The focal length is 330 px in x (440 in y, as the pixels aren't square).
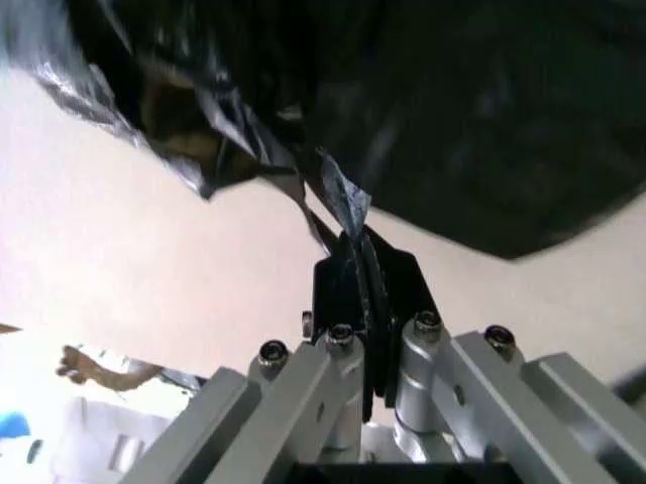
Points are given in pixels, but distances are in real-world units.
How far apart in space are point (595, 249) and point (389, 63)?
0.282 m

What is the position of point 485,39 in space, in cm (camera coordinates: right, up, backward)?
(10.6, 9.8, -20.6)

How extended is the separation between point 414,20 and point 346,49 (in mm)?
44

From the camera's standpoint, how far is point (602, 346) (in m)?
0.426

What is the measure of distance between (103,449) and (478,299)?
113.0cm

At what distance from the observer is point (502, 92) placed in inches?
8.76

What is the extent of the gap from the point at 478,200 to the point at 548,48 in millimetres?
91

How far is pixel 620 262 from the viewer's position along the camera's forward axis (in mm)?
341

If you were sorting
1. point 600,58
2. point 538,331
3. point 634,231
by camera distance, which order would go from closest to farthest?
1. point 600,58
2. point 634,231
3. point 538,331

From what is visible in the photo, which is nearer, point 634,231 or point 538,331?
point 634,231

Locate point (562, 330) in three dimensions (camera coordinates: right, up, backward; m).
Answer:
(0.314, -0.082, -0.415)

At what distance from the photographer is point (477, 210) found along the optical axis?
10.66 inches

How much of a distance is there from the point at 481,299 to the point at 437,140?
0.707 feet

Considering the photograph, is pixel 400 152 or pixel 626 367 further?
pixel 626 367

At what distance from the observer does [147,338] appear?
20.60 inches

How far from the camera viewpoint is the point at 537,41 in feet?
0.664

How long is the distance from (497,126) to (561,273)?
206mm

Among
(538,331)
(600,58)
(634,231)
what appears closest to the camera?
(600,58)

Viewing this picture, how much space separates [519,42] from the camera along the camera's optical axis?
0.204 m

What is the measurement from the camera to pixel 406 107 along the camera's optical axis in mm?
235

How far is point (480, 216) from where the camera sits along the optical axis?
274 mm

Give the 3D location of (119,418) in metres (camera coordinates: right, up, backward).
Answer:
(-0.649, -0.426, -1.060)
